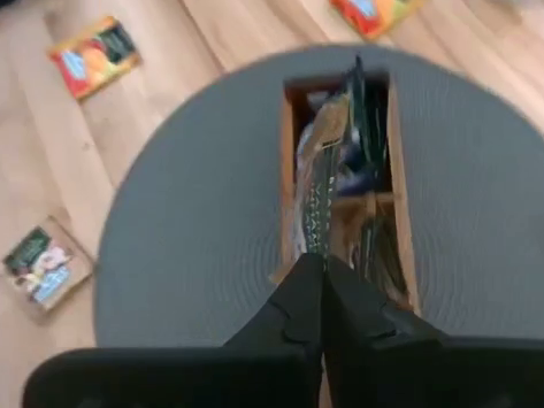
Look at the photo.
Q1. Can you see whether the spot at (120, 97) or the spot at (272, 263) is farther from the camera?
A1. the spot at (120, 97)

Q2. Which one's further back, the spot at (469, 268) or the spot at (374, 259)?
A2. the spot at (469, 268)

Q3. Tell me how far it is between the spot at (52, 156) and the spot at (522, 218). Roughly is fine.
A3. 0.40 m

Q4. Say the depth of the spot at (79, 164). Roughly is fine.
A4. 0.34 m

Q5. Give the depth of the spot at (52, 156) relative to the camera. Roughly is fine.
A5. 0.35 m

